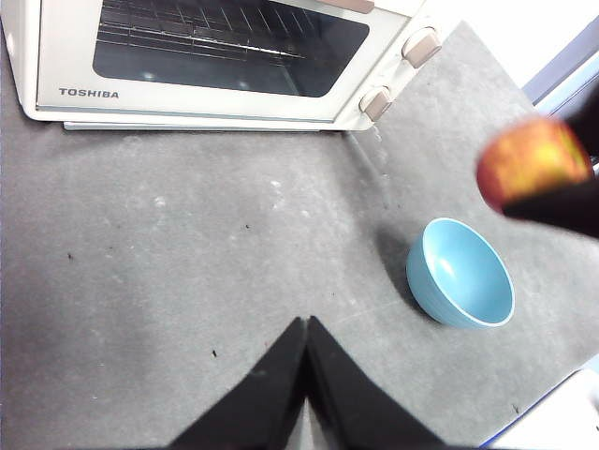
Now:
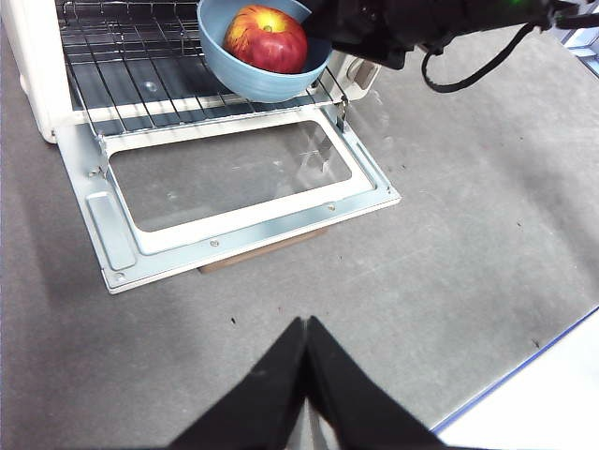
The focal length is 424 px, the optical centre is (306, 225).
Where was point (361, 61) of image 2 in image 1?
[377, 92]
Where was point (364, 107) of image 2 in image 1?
[364, 140]
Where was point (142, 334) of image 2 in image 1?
[108, 359]
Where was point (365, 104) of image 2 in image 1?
[365, 137]
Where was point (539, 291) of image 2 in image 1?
[519, 353]
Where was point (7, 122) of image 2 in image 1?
out of view
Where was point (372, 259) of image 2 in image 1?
[364, 300]
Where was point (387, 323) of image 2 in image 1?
[376, 373]
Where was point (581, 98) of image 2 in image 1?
hidden
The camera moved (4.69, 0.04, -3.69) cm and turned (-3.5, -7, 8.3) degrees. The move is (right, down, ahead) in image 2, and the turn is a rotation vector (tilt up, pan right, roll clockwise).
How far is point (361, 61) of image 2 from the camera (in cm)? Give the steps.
Same point in image 1: (377, 92)
Lens distortion: small
With the camera's turn undone = (377, 92) rotated by (3.5, 7, -8.3) degrees = (411, 46)
Disparity in x = 411 − 361 = 50 px
Pixels from centre = 411 − 306 = 105 px
Depth = (focal length × move right − pixels from centre × move ahead) / disparity = (424 × 4.69 − 105 × (-3.69)) / 50 = (1988.56 − (-387.45)) / 50 = 2376.01 / 50 = 47.5 cm
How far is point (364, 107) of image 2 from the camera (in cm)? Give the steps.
Same point in image 1: (364, 140)
Lens distortion: small
With the camera's turn undone = (364, 140) rotated by (3.5, 7, -8.3) degrees = (404, 99)
Disparity in x = 404 − 364 = 40 px
Pixels from centre = 404 − 306 = 98 px
Depth = (focal length × move right − pixels from centre × move ahead) / disparity = (424 × 4.69 − 98 × (-3.69)) / 40 = (1988.56 − (-361.62)) / 40 = 2350.18 / 40 = 58.8 cm
